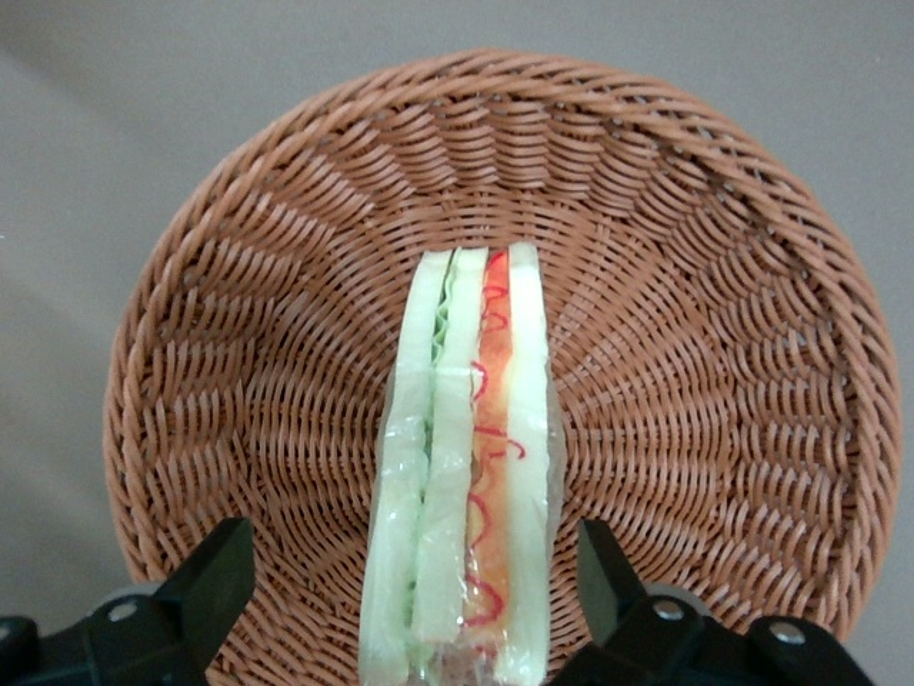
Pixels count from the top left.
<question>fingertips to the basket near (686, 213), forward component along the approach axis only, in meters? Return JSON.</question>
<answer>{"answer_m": 0.064}</answer>
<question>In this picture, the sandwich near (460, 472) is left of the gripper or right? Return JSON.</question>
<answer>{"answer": "right"}</answer>
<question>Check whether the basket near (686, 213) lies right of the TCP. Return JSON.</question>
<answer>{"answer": true}</answer>
